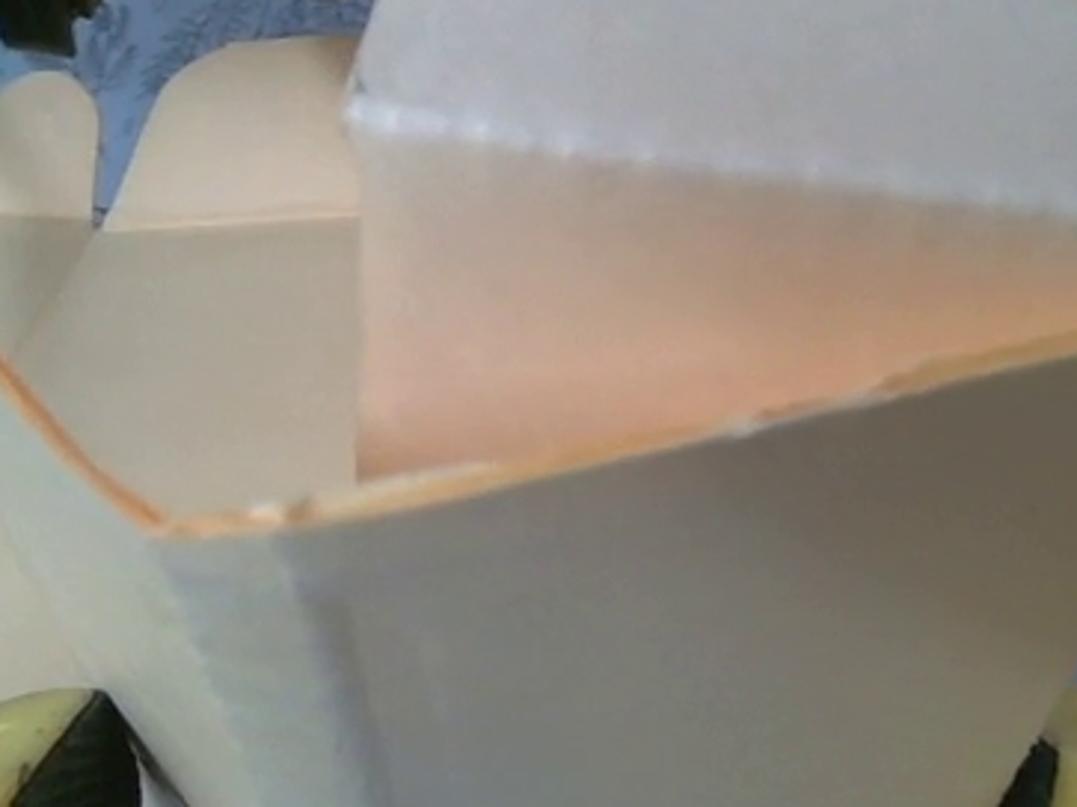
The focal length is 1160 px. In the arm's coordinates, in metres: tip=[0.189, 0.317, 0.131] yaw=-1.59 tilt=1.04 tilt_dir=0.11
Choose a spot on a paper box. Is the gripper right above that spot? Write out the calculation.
Paper box: at (683, 229)
Where the gripper would land: (539, 737)
Error right in the picture ≈ 0.019 m
Error up in the picture ≈ 0.008 m
Picture right, in the arm's axes = (cos(yaw), sin(yaw)) = (cos(-1.59), sin(-1.59)) = (-0.019, -1.000)
Picture up, in the arm's axes = (-sin(yaw), cos(yaw)) = (1.000, -0.019)
Move = error right * picture right + error up * picture up = 0.019 * (-0.019, -1.000) + 0.008 * (1.000, -0.019) = (0.008, -0.019) m
Target = tip + move = (0.189, 0.317) + (0.008, -0.019) = (0.197, 0.298) m
Length of the move = sqrt(0.008^2 + (-0.019)^2) = 0.021 m
Lined up (within 0.02 m)? 0.021 >= 0.02, so no
